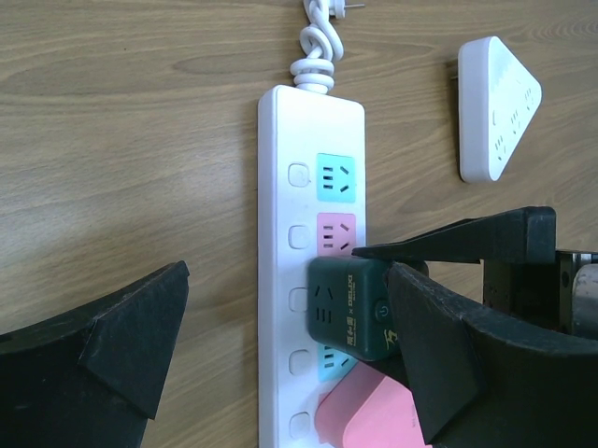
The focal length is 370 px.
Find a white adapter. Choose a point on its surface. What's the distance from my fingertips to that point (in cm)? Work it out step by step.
Where the fingertips would meet: at (287, 269), depth ≈ 14.9 cm
White adapter: at (495, 106), depth ≈ 34.5 cm
Forward = object depth - fingertip depth = 34.5 - 14.9 = 19.6 cm
Right of the fingertips ≈ 19.1 cm
Down from the fingertips ≈ -13.3 cm
Straight-line distance = √(forward² + right² + down²) = √(19.6² + 19.1² + (-13.3)²) = 30.4 cm
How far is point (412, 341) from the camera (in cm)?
12.0
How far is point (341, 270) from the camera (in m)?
0.22
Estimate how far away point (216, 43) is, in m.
0.25
